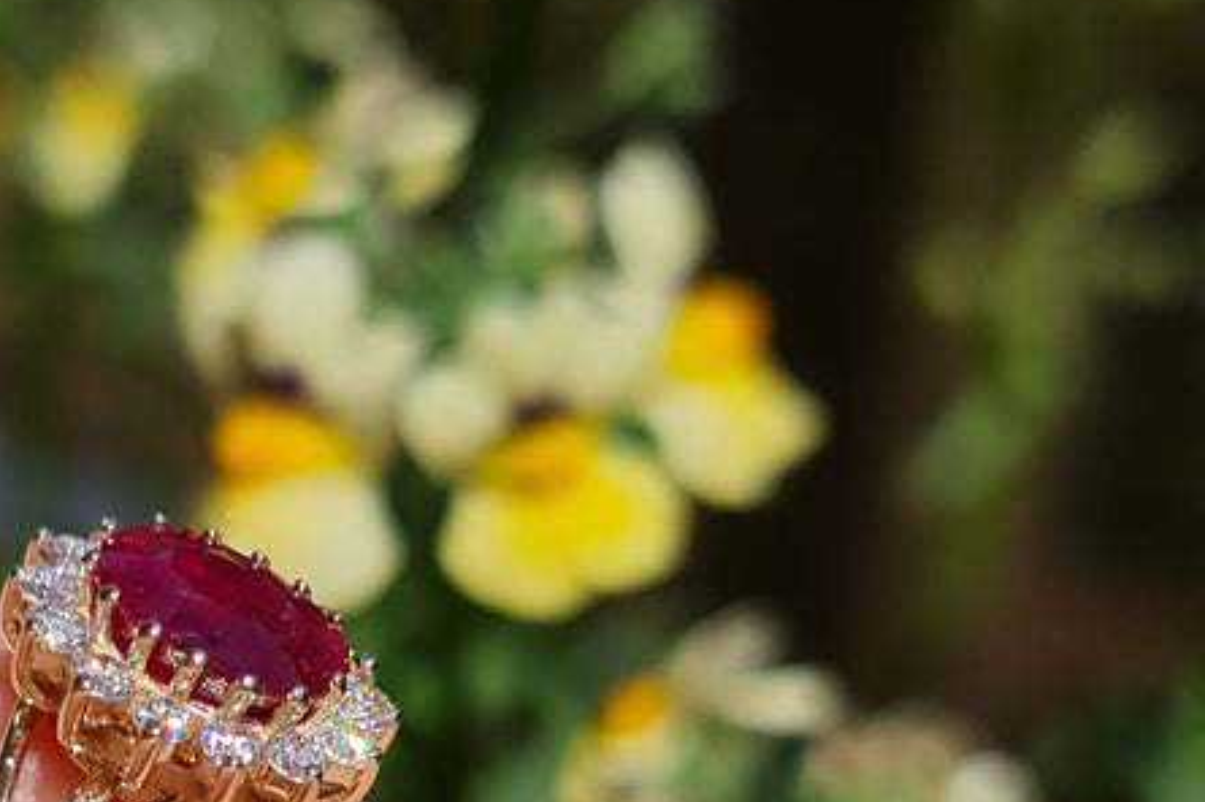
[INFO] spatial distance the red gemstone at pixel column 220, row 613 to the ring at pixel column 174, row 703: 0.5cm.
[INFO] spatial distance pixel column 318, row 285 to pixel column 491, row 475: 1.0cm.
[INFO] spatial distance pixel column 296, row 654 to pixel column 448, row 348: 2.9cm.
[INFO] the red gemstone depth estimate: 10.1cm.
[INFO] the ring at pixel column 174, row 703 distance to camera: 9.7cm.
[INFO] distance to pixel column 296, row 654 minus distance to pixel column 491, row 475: -2.5cm.
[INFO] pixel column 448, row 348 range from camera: 12.6cm.
